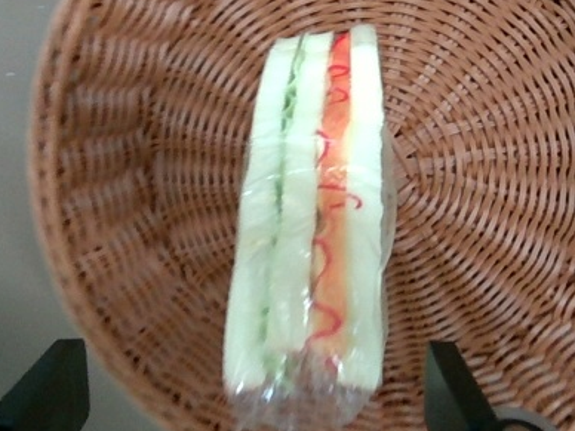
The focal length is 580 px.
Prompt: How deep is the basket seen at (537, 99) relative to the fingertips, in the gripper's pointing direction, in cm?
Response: 10.5 centimeters or so.

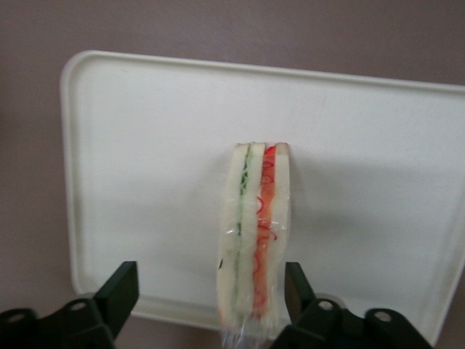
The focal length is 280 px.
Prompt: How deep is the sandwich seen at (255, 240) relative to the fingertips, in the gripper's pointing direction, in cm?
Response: 3.8 centimeters or so.

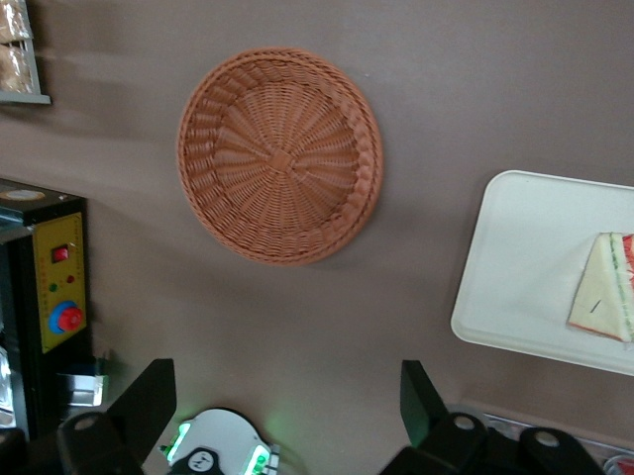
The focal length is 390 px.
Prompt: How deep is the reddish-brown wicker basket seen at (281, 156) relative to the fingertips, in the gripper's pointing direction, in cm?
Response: 41.8 centimeters or so.

